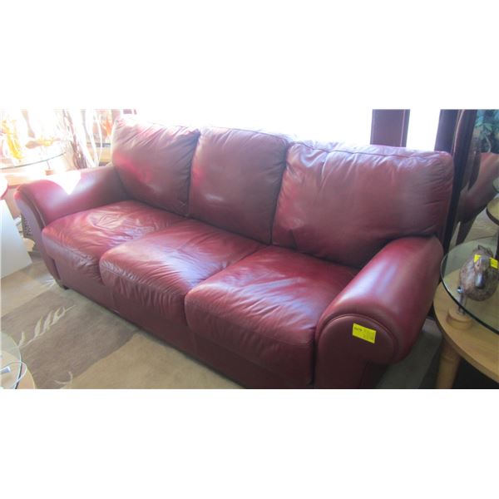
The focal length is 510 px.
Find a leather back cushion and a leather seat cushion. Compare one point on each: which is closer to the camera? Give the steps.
Leather back cushion: pixel (359, 200), depth ~ 196.2 cm
Leather seat cushion: pixel (269, 309), depth ~ 177.9 cm
Comparison: 177.9 < 196.2
Closer: leather seat cushion
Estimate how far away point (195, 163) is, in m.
2.46
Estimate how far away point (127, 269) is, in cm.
210.1
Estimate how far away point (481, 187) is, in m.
2.01
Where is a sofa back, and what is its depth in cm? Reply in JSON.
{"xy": [287, 185], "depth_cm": 216.3}
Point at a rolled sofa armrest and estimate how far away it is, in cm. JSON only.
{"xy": [377, 313], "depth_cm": 149.7}
